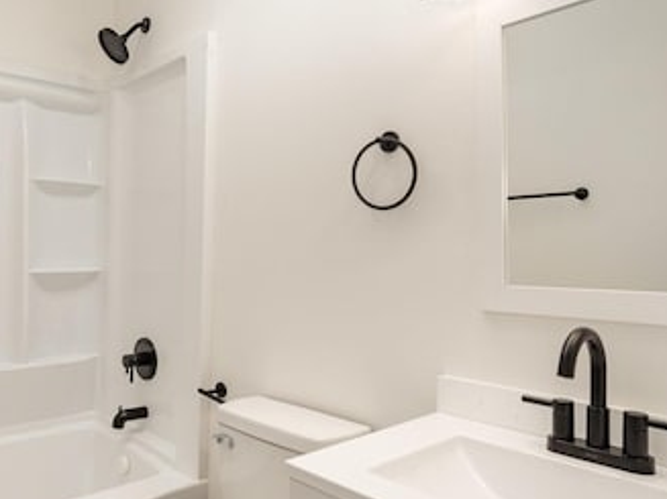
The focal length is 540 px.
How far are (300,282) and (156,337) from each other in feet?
2.88

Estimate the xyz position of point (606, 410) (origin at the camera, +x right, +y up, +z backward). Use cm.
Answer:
(45, -28, -107)

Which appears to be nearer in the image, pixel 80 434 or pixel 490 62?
pixel 490 62

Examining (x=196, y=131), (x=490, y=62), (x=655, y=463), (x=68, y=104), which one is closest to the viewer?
(x=655, y=463)

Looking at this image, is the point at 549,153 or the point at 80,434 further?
the point at 80,434

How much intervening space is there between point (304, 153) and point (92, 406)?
164 centimetres

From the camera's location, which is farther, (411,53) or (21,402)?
(21,402)

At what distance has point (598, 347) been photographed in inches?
41.9

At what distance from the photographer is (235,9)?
1847 mm

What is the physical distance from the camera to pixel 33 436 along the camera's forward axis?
2.09 metres

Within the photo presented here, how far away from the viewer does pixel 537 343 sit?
1.21m

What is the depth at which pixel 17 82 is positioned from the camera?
2099mm

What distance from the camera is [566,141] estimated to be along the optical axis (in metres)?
1.23

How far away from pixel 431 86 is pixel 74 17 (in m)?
1.82

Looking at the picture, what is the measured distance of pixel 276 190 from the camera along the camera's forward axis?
1695mm

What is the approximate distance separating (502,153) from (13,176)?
6.38 feet

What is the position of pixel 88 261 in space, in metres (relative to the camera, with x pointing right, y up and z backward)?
(-1.18, -0.06, -2.43)

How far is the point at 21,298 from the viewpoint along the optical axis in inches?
83.4

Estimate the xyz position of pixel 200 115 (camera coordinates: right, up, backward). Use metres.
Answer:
(-0.48, 0.47, -1.88)

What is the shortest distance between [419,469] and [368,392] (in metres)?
0.40

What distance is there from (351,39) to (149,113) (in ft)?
3.56

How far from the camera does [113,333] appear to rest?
2351 mm

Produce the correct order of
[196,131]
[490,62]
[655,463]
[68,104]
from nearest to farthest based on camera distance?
[655,463]
[490,62]
[196,131]
[68,104]
